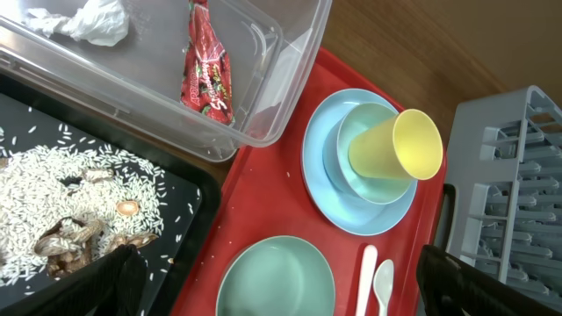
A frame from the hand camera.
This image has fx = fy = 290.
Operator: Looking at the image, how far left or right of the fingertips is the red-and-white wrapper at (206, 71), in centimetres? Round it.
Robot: left: 8
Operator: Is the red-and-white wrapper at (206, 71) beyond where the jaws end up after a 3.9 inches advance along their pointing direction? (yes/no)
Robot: Yes.
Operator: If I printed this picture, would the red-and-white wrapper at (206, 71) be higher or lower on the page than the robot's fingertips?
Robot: Higher.
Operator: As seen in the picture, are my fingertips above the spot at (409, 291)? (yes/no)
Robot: Yes.
